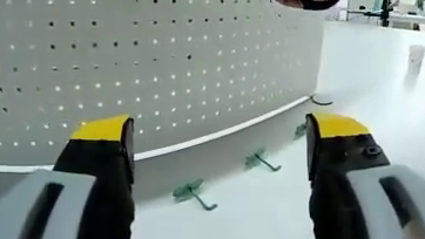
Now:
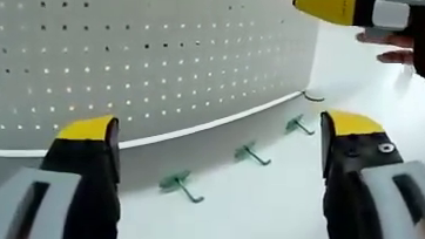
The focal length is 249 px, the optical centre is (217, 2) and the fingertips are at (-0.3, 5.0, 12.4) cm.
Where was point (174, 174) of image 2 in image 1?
[187, 183]
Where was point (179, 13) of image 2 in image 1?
[185, 26]
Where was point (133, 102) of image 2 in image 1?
[144, 115]
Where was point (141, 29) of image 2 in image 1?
[149, 44]
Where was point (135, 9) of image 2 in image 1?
[142, 25]
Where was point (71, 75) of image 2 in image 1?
[81, 92]
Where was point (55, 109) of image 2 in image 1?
[68, 125]
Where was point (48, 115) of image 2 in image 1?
[61, 131]
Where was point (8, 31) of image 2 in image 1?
[18, 50]
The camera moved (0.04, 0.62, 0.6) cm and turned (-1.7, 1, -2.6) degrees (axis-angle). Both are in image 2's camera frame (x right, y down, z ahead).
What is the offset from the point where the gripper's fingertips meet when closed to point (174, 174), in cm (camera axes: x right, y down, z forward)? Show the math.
Same point in image 1: (187, 183)
Lens distortion: too large to triangulate
Estimated depth ≈ 25.6 cm
Right of the camera ≈ -5.5 cm
Down from the camera ≈ 21.7 cm
Offset = (right, down, depth) − fingertips = (-5.5, 21.7, 25.6) − (-0.3, 5.0, 12.4) = (-5.2, 16.7, 13.2) cm
Between the fingers? no
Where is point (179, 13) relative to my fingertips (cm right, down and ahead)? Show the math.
Same point in image 1: (185, 26)
Lens distortion: small
Corrected for the turn = (185, 26) rotated by (1.7, -1, 2.6) degrees = (180, 17)
Parallax in y = 17 − 13 = 4 px, too small to triangulate
Estimated depth ≈ 32.4 cm
Right of the camera ≈ -5.1 cm
Down from the camera ≈ 1.4 cm
Offset = (right, down, depth) − fingertips = (-5.1, 1.4, 32.4) − (-0.3, 5.0, 12.4) = (-4.8, -3.6, 20.0) cm
Between the fingers? no
